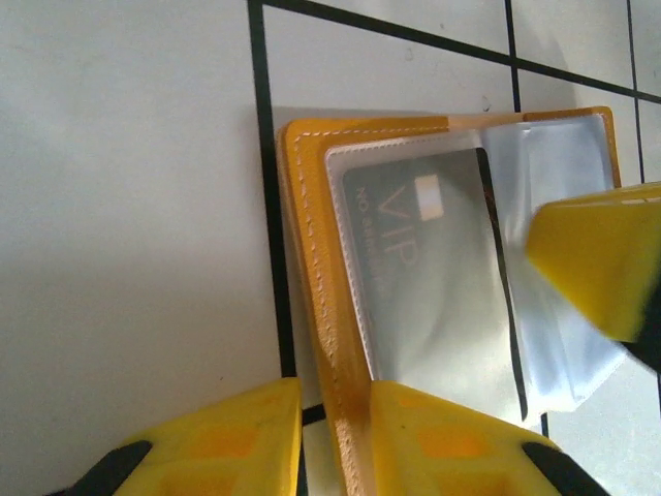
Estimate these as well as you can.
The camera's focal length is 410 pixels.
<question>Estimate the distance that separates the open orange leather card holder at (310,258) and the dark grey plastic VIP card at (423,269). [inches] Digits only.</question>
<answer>1.3</answer>
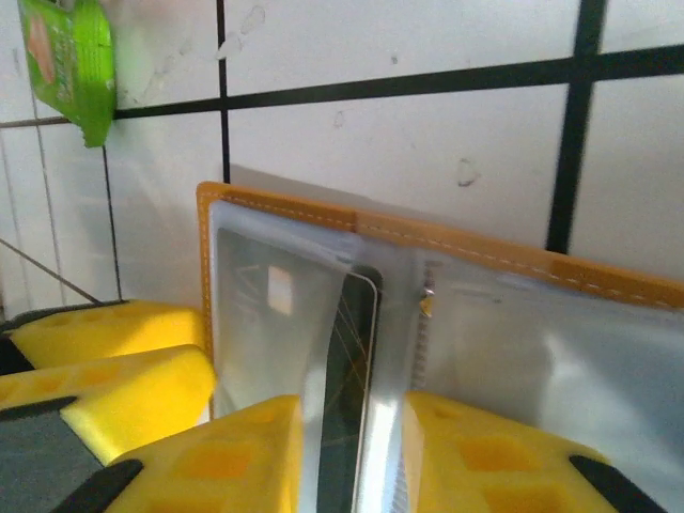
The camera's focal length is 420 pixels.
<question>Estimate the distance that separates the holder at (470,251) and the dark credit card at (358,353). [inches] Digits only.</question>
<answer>1.5</answer>
